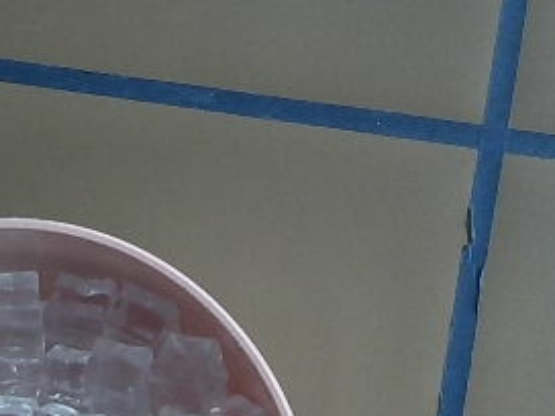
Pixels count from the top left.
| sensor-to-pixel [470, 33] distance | 397 millimeters |
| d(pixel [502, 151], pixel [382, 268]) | 68 millimeters |
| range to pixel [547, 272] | 388 millimeters |
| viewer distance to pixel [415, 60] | 398 millimeters |
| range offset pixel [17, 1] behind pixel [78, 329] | 61 millimeters |
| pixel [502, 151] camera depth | 393 millimeters |
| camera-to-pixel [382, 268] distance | 392 millimeters |
